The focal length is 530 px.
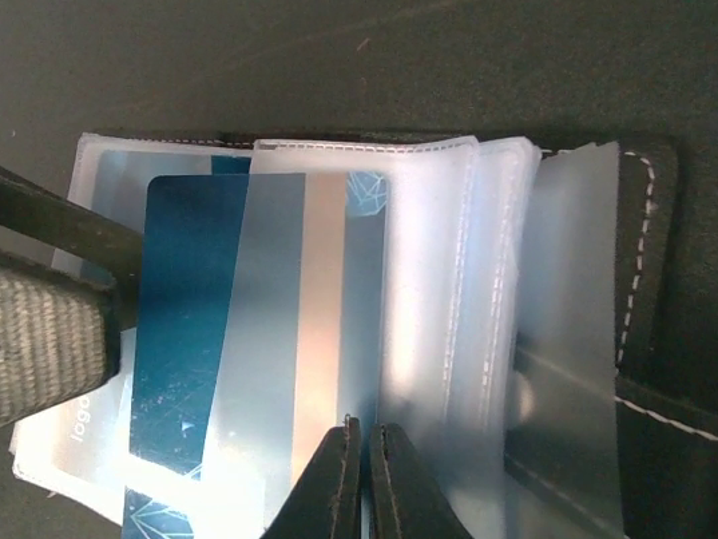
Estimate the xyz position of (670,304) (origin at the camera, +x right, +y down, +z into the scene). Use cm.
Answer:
(5.0, 0.6, 8.3)

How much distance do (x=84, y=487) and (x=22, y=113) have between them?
0.455ft

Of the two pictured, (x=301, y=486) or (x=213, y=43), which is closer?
(x=301, y=486)

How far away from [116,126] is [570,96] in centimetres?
13.1

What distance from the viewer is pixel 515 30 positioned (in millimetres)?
101

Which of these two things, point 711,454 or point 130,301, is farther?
point 130,301

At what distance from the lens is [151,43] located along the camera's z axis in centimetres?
15.6

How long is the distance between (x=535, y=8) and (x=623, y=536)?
0.305 feet

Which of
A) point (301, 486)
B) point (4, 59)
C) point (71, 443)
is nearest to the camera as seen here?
point (301, 486)

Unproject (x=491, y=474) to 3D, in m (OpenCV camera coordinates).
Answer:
(0.022, 0.035, 0.088)

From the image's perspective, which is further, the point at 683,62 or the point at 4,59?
the point at 4,59

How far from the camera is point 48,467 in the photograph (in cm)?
13.5

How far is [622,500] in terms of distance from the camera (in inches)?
3.21

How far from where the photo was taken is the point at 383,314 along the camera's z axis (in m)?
0.097

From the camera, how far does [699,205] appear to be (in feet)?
0.272

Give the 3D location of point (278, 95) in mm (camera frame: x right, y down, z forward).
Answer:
(-20, -43, 128)

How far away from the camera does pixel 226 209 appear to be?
0.111 metres

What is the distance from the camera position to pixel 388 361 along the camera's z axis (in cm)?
9.6

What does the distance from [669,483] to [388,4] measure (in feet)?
0.348

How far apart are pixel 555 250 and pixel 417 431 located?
3.9cm

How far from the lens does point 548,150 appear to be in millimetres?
95

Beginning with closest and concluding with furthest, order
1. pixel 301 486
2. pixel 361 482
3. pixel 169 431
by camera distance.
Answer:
pixel 301 486
pixel 361 482
pixel 169 431

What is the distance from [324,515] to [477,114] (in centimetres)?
7.7
